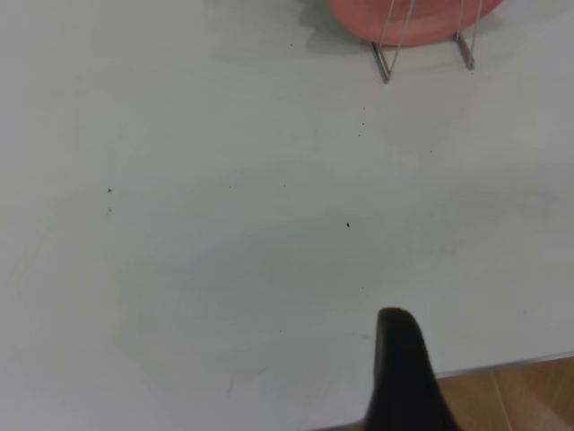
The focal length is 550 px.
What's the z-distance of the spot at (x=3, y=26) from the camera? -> 23.5 in
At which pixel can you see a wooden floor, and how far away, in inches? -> (x=511, y=396), 15.9 in
